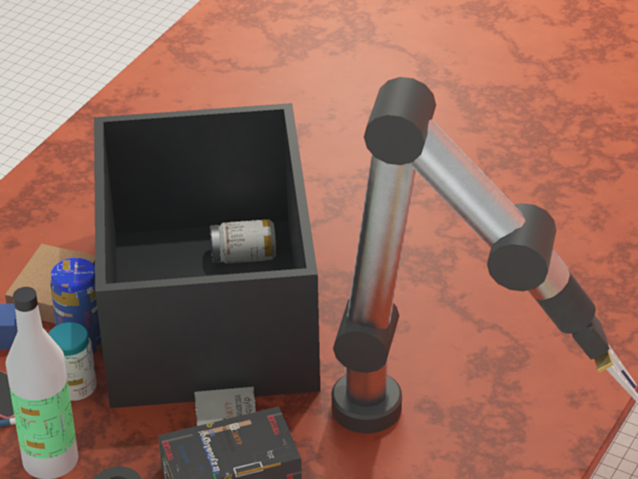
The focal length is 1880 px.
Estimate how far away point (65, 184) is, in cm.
305.5
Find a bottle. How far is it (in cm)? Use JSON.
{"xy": [40, 394], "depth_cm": 245.2}
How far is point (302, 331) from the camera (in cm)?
259.7
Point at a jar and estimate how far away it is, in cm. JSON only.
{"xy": [243, 242], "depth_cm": 284.9}
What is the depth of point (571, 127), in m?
3.15
